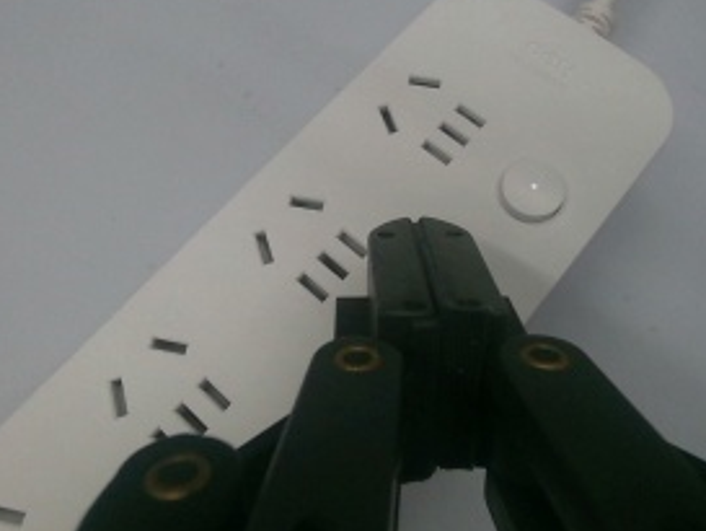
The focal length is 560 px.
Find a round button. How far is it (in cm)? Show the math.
Location: (531, 190)
Edge pixels: (508, 169), (554, 214)
Span in pixels = sqrt((554 - 508)^2 + (214 - 169)^2) = 64 px
Real span ≈ 1.4 cm
Distance = focal length * real span / span in pixels = 560 * 1.4 / 64 = 12.2 cm
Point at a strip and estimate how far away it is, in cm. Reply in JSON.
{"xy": [324, 270], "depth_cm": 12.0}
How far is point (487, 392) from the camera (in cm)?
7.4
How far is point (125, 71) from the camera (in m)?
0.18
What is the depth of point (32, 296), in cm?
15.1
